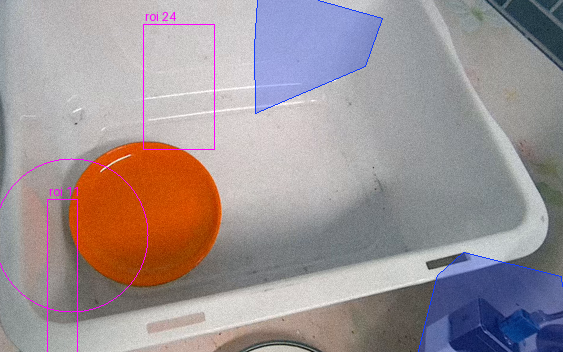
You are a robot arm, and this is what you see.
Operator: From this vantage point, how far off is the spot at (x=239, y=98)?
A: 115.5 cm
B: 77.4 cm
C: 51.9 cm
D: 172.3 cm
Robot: C: 51.9 cm
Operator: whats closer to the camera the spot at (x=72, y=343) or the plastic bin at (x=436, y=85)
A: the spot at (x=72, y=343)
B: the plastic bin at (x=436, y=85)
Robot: A: the spot at (x=72, y=343)
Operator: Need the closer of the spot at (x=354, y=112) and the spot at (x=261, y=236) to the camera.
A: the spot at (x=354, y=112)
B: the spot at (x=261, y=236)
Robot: B: the spot at (x=261, y=236)
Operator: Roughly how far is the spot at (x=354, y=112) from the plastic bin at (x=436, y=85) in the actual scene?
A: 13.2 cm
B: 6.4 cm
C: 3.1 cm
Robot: A: 13.2 cm
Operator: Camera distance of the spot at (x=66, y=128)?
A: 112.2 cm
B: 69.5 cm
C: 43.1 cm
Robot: C: 43.1 cm
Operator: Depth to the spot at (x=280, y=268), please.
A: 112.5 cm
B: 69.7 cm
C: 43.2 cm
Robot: C: 43.2 cm
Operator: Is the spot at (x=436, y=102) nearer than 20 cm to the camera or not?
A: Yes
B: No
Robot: B: No
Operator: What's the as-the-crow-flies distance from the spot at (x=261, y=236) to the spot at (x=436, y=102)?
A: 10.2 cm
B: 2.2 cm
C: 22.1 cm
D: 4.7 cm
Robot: C: 22.1 cm
